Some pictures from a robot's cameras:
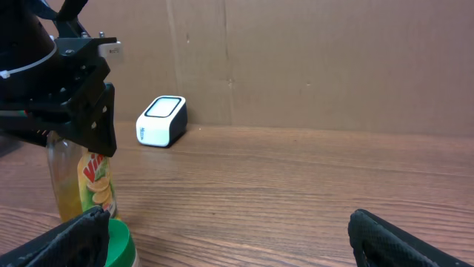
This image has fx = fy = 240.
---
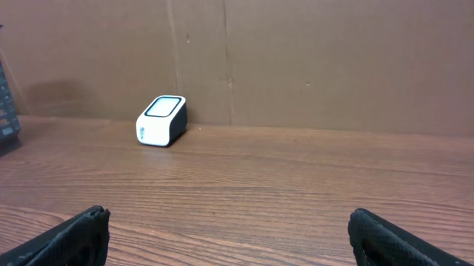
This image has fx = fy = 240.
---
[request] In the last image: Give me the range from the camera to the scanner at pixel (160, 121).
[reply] Approx. 54.3 cm
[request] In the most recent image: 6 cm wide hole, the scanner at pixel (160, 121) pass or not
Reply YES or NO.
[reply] NO
